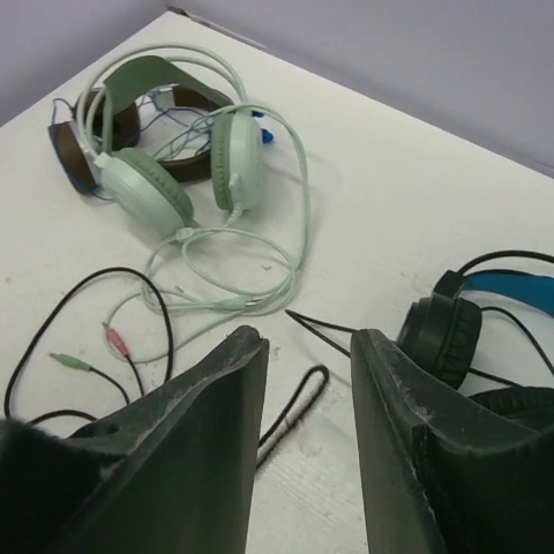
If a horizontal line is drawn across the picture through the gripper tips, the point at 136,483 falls below it.
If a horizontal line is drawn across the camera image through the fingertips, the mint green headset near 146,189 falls above it.
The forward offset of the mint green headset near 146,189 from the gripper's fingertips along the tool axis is 11.4 inches.
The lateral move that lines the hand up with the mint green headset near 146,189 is 6.3 inches to the left.
